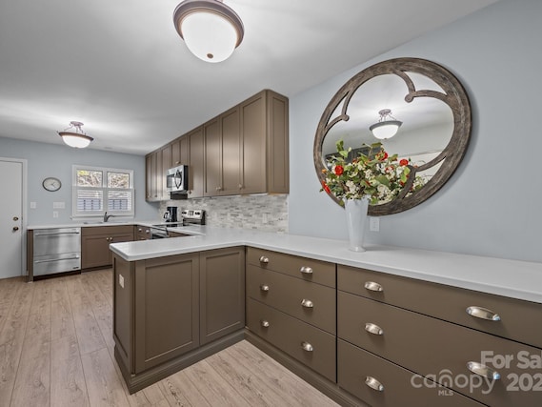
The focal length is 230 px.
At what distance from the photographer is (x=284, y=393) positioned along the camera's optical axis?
61.6 inches

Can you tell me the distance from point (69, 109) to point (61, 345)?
105 inches

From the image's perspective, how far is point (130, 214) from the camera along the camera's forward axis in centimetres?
551

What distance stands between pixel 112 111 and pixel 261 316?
3.12 meters

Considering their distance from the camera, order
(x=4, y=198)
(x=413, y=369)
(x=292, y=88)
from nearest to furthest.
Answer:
(x=413, y=369), (x=292, y=88), (x=4, y=198)

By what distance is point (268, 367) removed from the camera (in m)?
1.81

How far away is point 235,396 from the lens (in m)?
1.54

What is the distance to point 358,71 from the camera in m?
2.05

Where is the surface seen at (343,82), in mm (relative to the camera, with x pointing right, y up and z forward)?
(682, 1135, 2173)

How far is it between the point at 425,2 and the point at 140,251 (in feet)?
8.08

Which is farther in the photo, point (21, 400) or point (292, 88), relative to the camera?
point (292, 88)

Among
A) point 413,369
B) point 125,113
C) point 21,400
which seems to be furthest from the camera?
point 125,113

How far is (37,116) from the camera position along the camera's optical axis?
318 centimetres

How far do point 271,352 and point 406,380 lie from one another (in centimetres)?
105

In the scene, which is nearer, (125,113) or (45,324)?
(45,324)

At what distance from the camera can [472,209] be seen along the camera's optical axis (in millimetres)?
1476

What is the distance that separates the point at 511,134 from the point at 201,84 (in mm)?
2493

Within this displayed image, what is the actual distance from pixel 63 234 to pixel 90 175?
54.1 inches

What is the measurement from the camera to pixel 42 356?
1967mm

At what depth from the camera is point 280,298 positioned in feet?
6.09

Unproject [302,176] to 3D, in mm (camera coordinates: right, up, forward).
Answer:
(347, 292, 2538)

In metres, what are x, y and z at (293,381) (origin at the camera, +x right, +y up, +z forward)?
(0.17, -1.28, 1.67)

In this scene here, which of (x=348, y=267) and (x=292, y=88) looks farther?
(x=292, y=88)
